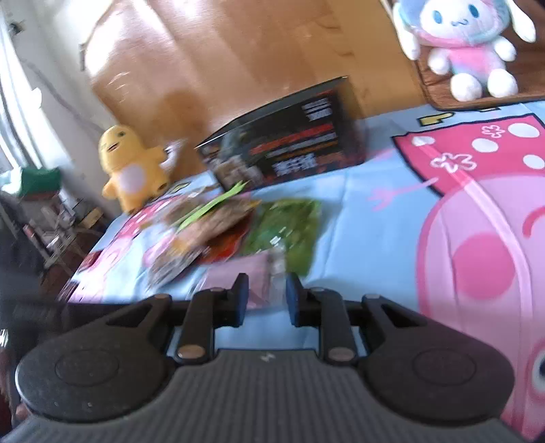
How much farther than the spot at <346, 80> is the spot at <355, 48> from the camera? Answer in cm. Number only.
7.5
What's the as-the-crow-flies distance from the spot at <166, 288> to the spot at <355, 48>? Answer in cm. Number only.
45.7
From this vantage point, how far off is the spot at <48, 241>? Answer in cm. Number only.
63.3
